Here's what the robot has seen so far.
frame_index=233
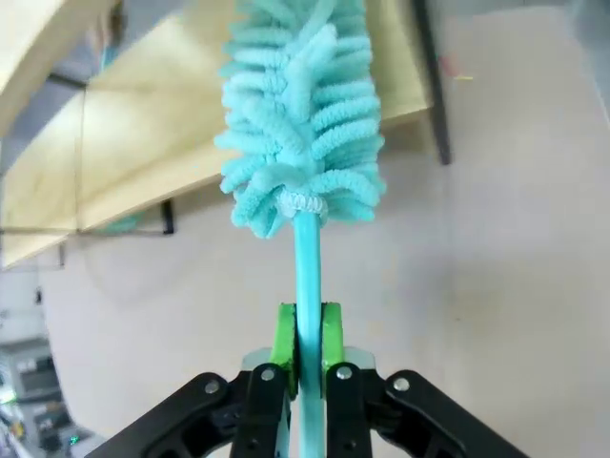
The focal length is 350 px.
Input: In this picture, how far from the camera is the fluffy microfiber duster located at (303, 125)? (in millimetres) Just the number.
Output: 136
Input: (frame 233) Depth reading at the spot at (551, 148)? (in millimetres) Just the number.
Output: 286
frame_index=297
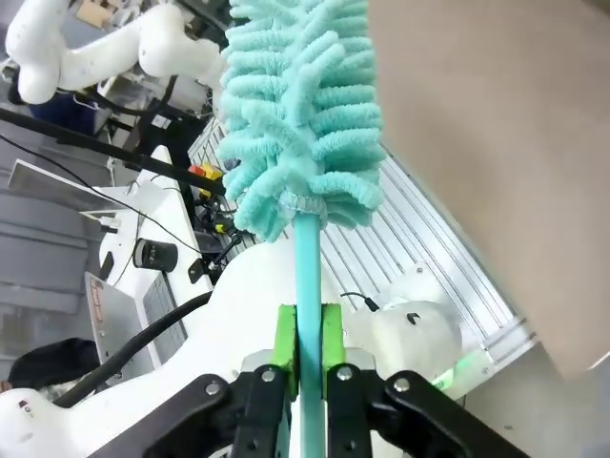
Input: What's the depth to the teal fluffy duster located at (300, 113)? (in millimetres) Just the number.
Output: 129
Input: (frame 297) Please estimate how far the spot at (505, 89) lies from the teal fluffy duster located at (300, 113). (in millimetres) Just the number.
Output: 436
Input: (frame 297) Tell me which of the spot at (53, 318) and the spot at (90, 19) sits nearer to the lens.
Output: spot at (90, 19)
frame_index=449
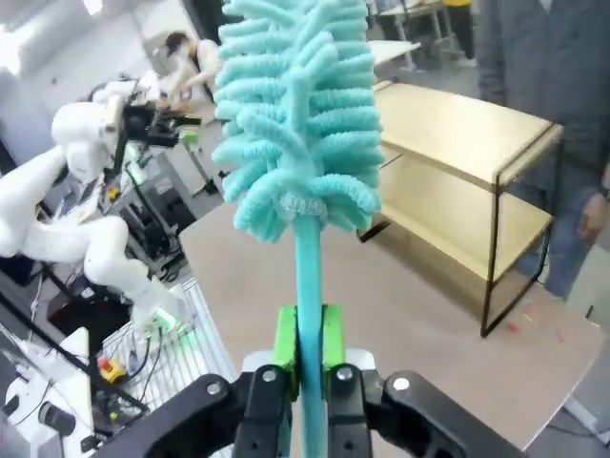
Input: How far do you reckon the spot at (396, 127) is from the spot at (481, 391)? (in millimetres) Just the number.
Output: 469
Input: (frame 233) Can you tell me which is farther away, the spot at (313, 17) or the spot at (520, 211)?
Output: spot at (520, 211)
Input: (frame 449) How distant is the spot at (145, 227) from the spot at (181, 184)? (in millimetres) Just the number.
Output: 544
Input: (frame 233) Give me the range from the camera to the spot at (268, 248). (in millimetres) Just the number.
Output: 428
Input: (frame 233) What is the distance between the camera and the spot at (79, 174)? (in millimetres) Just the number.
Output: 363
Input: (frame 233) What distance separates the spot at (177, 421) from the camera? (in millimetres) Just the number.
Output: 83
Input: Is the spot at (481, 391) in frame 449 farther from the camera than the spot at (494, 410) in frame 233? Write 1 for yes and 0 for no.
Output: 1
